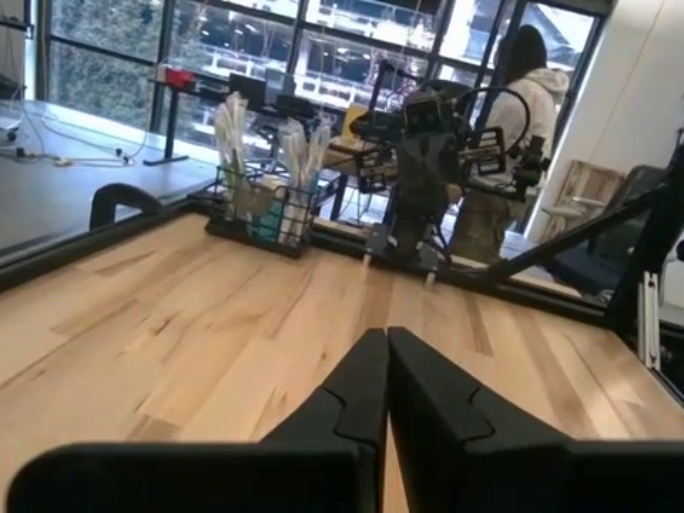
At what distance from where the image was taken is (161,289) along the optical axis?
1.659ft

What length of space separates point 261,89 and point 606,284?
3.328 metres

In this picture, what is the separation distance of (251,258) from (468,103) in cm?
36.4

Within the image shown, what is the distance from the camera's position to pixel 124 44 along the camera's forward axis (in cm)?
454.6

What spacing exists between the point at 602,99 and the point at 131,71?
450.8cm

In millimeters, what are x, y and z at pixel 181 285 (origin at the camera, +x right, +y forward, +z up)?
(-183, 528, -33)

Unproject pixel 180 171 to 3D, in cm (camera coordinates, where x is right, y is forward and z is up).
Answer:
(-151.7, 435.0, 79.5)

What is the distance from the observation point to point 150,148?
183.78 inches

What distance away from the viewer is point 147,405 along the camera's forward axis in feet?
1.107

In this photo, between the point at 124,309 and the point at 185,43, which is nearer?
the point at 124,309

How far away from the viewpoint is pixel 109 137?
185.53 inches

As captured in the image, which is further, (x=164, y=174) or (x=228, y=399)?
(x=164, y=174)

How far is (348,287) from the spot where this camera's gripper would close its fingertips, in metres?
0.533

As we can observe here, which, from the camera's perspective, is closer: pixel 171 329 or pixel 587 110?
pixel 171 329

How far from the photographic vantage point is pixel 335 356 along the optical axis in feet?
1.519

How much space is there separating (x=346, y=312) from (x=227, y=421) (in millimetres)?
244

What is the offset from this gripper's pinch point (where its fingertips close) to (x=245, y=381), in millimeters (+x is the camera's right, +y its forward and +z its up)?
(-93, 283, -86)

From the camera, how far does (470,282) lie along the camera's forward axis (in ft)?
2.451

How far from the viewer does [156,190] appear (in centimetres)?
360.1

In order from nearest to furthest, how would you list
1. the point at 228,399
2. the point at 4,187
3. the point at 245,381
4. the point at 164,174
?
1. the point at 228,399
2. the point at 245,381
3. the point at 4,187
4. the point at 164,174

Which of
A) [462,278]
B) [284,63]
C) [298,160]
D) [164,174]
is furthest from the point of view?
[284,63]

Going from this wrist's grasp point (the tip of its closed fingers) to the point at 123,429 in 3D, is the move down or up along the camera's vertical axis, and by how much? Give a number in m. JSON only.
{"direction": "down", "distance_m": 0.097}

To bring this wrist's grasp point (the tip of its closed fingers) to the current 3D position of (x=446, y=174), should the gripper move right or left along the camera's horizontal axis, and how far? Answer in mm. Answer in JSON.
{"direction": "right", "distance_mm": 115}

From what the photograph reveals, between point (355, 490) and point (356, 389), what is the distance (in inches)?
1.47

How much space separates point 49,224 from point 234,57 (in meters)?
2.611

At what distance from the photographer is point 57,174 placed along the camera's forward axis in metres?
3.468

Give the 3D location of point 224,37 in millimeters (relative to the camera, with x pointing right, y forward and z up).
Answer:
(-1123, 4422, 2091)
